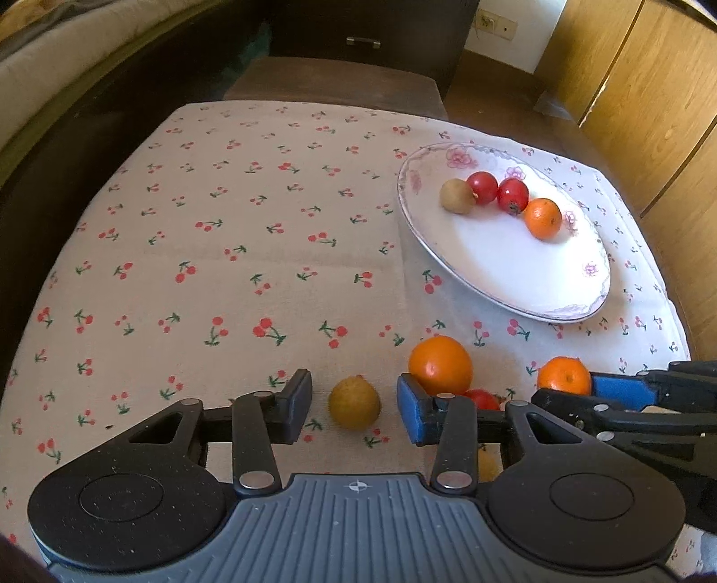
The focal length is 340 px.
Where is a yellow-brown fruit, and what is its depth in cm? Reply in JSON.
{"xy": [353, 403], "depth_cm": 15.4}
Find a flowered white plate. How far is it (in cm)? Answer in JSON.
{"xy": [559, 287], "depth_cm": 22.8}
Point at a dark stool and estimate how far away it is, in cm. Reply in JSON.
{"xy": [340, 85], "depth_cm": 36.5}
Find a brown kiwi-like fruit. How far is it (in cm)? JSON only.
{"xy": [456, 196], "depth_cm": 23.9}
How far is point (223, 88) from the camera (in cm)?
54.5
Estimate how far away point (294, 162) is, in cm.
27.2
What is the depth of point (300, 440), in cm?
15.7
